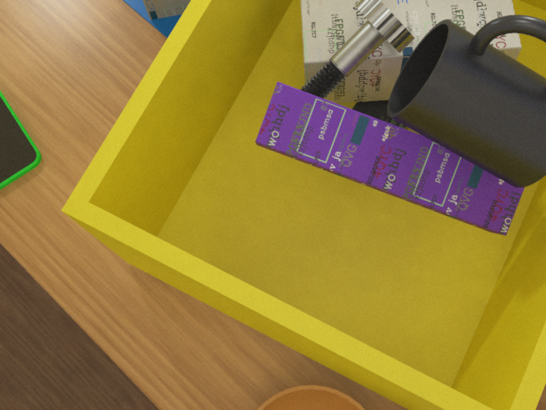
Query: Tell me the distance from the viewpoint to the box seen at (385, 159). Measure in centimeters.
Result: About 45.7 centimetres.
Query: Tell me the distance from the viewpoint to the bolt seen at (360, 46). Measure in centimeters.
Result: About 47.6 centimetres.
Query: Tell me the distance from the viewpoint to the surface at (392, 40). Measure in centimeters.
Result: About 46.2 centimetres.
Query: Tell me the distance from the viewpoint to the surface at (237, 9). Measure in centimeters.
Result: About 49.8 centimetres.
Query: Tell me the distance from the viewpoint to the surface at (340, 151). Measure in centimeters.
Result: About 45.8 centimetres.
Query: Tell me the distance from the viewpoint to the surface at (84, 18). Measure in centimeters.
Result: About 63.9 centimetres.
